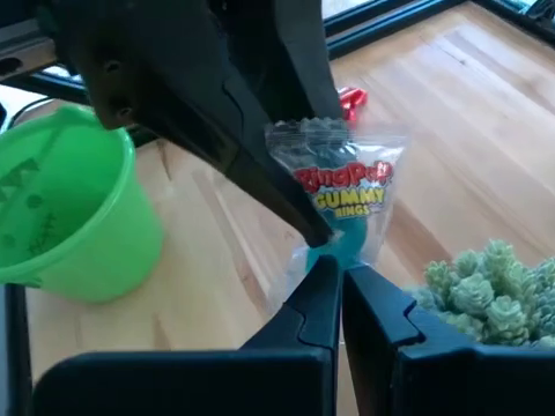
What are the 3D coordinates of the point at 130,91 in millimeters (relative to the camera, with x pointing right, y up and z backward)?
(-40, 32, -106)

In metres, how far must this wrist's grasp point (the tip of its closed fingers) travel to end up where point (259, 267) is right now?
0.285

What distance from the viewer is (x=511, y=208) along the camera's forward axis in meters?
0.368

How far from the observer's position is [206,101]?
0.306 ft

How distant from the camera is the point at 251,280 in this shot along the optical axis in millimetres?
381

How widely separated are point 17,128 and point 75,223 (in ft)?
0.371

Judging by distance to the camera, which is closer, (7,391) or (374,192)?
(374,192)

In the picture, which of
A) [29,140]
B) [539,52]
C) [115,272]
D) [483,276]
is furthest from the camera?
[539,52]

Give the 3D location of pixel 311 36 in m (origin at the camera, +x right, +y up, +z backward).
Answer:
(0.010, 0.050, -0.108)

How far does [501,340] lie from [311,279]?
160 mm

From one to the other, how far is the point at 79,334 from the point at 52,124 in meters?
0.207

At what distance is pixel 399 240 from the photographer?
372 mm

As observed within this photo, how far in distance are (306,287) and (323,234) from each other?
26 mm

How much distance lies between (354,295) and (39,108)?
613mm

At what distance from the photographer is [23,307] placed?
41.6 cm

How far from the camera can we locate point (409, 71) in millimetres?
511

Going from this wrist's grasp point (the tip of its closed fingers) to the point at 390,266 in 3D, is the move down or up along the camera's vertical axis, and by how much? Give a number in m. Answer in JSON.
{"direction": "down", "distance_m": 0.039}

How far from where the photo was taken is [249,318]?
0.359m

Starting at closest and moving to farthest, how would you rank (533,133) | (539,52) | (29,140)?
(29,140)
(533,133)
(539,52)

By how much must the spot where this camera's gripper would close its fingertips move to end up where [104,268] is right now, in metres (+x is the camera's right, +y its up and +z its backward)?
(-0.167, -0.034, -0.225)

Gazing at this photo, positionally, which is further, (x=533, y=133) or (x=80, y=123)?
(x=533, y=133)

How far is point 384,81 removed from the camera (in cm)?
50.9

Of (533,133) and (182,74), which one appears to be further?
(533,133)

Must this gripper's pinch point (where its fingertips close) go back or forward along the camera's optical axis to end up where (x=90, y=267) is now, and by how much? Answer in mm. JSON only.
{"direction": "forward", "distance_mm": 209}

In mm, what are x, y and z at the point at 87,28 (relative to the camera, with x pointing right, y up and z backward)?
(-40, 38, -82)

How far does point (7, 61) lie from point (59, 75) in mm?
383

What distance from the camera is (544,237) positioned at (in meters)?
0.344
